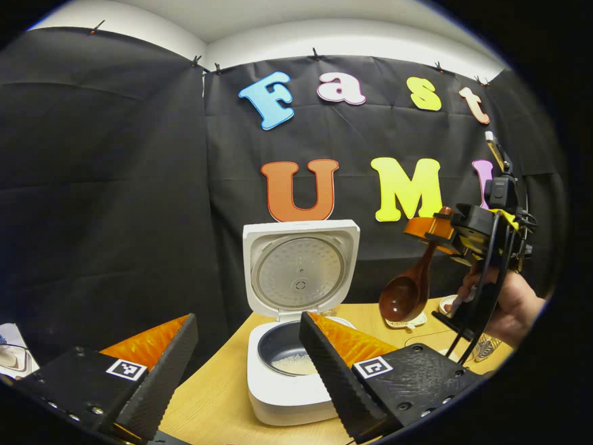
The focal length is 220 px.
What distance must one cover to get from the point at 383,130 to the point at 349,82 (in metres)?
0.31

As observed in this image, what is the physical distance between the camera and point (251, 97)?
845mm

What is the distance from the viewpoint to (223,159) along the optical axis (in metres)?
0.85

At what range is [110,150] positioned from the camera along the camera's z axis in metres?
0.45

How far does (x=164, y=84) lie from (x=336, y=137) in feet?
2.55

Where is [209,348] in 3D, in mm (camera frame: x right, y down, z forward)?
(-366, 672, 783)

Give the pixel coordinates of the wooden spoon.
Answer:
(409, 284)

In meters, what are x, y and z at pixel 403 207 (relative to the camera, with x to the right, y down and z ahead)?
(0.435, -0.065, 0.797)

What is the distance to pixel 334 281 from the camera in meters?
0.44

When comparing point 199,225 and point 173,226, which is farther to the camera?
point 199,225

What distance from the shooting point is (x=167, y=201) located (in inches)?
26.48

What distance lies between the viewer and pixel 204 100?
84.2cm

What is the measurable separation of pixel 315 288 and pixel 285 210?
1.556 feet

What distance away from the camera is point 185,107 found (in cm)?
71.9

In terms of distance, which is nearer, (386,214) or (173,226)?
(173,226)

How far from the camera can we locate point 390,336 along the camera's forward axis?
503 mm

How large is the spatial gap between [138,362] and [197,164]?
2.876 feet

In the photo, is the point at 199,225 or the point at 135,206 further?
the point at 199,225
